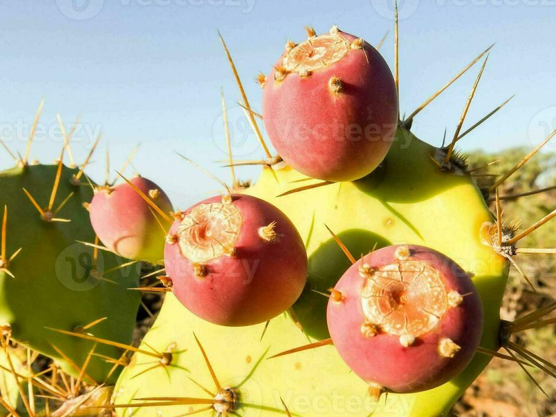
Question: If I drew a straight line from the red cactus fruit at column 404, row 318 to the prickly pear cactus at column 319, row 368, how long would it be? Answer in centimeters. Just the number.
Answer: 7.1

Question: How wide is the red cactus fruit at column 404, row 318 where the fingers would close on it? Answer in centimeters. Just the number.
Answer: 4.2

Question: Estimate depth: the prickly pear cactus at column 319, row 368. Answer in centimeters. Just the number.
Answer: 22.8

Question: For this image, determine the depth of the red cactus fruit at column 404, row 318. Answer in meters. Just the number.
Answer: 0.162

